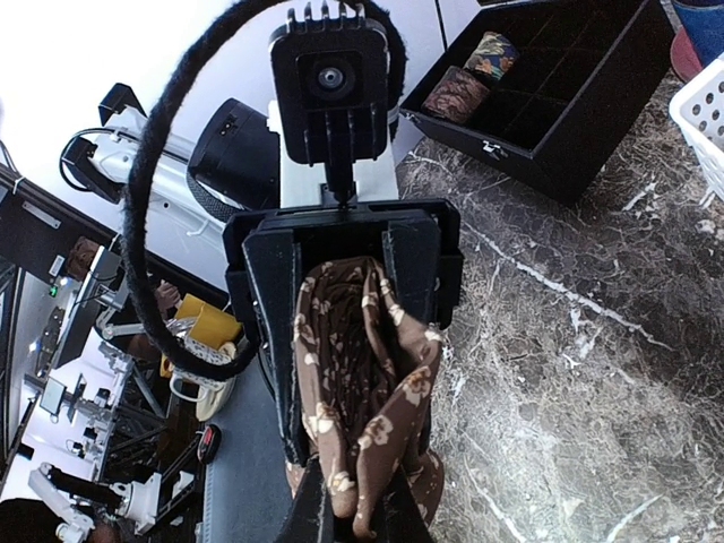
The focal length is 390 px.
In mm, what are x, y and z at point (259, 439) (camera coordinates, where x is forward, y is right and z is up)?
(576, -148, -270)

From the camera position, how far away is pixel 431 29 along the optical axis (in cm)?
57.3

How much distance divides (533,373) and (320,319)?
242mm

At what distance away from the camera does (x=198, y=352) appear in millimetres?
750

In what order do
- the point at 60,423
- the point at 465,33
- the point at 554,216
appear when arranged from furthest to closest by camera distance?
the point at 60,423, the point at 465,33, the point at 554,216

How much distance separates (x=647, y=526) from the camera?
15.1 cm

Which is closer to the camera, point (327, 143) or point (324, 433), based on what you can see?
point (324, 433)

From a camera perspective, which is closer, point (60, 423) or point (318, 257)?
point (318, 257)

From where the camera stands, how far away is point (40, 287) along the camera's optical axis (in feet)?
12.464

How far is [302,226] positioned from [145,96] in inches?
24.04

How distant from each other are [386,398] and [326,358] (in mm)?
19

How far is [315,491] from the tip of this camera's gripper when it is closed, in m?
0.029

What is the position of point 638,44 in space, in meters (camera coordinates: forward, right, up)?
(0.250, 0.270, 0.214)

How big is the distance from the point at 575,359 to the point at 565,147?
177 mm

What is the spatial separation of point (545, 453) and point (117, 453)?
332.9cm

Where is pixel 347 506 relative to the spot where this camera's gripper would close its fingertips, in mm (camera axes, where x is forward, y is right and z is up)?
(-27, -1, 6)

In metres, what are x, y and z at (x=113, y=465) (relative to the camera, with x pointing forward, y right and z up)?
(2.456, -1.914, -1.558)

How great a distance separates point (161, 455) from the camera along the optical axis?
8.418 ft

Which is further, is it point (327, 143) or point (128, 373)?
point (128, 373)

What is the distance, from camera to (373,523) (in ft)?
0.204

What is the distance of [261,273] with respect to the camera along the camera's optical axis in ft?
0.427

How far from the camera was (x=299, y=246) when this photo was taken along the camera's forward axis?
13.6 cm

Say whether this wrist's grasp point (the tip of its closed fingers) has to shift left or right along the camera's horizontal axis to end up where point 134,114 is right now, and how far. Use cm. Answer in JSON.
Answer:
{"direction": "left", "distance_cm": 19.8}

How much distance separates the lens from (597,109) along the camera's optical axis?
276mm

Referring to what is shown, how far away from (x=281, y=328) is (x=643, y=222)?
0.298 m

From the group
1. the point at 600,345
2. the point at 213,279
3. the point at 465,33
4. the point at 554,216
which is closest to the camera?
the point at 600,345

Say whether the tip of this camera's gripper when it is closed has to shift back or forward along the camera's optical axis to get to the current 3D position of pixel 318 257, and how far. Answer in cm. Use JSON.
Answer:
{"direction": "forward", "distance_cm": 5.2}
